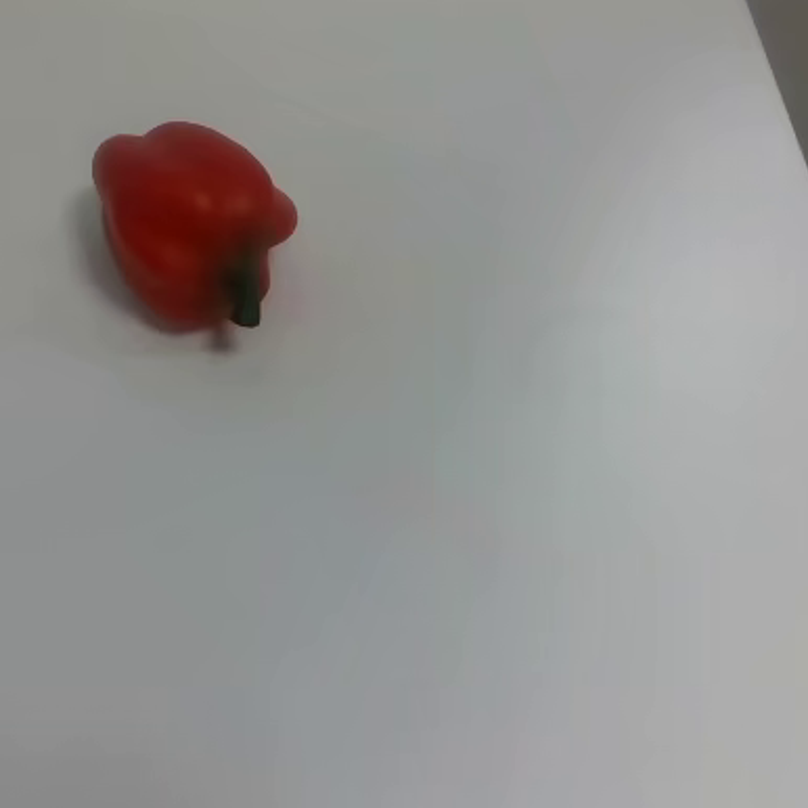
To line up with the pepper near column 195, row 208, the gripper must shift left.
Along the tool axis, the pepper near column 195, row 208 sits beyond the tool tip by 12 inches.
